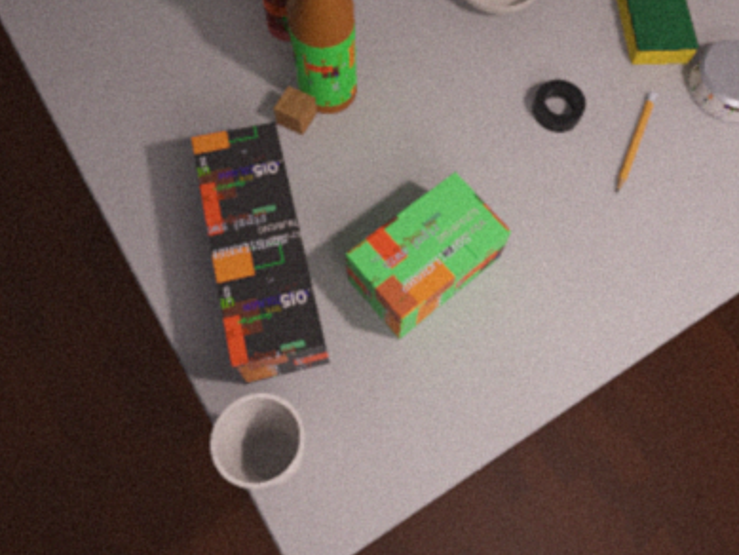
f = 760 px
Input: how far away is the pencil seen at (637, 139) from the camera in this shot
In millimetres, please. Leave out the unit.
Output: 742
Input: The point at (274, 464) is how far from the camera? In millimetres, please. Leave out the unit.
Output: 646
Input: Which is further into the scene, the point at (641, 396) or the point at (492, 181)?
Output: point at (641, 396)
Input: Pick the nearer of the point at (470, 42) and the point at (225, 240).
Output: point at (225, 240)
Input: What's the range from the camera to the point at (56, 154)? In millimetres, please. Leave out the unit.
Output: 1443
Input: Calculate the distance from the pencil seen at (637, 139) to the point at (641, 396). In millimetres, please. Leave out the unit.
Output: 674
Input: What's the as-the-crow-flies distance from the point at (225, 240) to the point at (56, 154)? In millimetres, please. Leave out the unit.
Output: 939
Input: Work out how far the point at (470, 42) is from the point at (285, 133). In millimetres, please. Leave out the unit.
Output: 221
